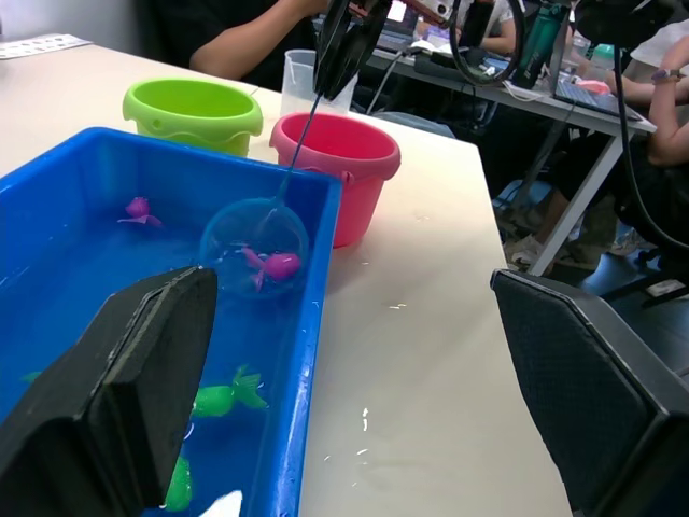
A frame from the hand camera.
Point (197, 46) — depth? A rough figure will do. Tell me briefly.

Roughly 34 inches.

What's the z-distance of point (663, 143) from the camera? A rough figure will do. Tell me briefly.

It's about 44 inches away.

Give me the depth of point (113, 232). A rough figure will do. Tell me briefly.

Roughly 13 inches from the viewpoint.

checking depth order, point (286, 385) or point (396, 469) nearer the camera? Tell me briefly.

It's point (286, 385).

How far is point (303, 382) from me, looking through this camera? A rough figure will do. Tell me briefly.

Its depth is about 7 inches.

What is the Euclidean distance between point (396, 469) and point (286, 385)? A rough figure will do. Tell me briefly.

Roughly 4 inches.

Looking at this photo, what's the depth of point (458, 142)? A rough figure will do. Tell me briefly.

Approximately 28 inches.

